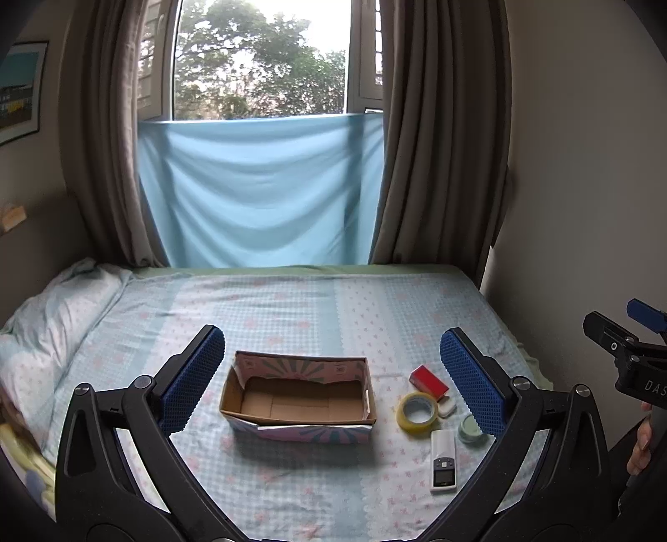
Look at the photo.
> Is it the case that the white remote at 443,461 is closer to the camera than the red box at 428,380?
[A] No [B] Yes
B
> Tell me how far into the scene the tape roll at 417,412 sits, measured from the camera.
[A] 55.5 centimeters [B] 23.9 centimeters [C] 36.4 centimeters
A
> Could you work out the distance between the surface at 234,83 and the tape roll at 417,412?
[A] 440.4 centimeters [B] 146.1 centimeters [C] 764.9 centimeters [D] 253.6 centimeters
B
> Which of the two, the surface at 519,116 or the pale green round tin at 472,430, is further from the camera?
[A] the pale green round tin at 472,430 [B] the surface at 519,116
B
> Along the viewing direction, how far away is the blue cloth at 259,188?
[A] 238.3 centimeters [B] 118.0 centimeters
B
> Camera distance of the bed at 292,304?
[A] 201.3 centimeters [B] 94.3 centimeters [C] 44.2 centimeters [D] 429.7 centimeters
B
> Checking: how far is the open empty cardboard box at 298,398 from the blue cloth at 259,188?
[A] 48.4 centimeters [B] 191.5 centimeters [C] 96.2 centimeters [D] 381.2 centimeters
C
> Camera-to-open empty cardboard box at 298,398 range?
[A] 59.9 centimeters [B] 13.4 centimeters [C] 28.4 centimeters [D] 126.6 centimeters
A
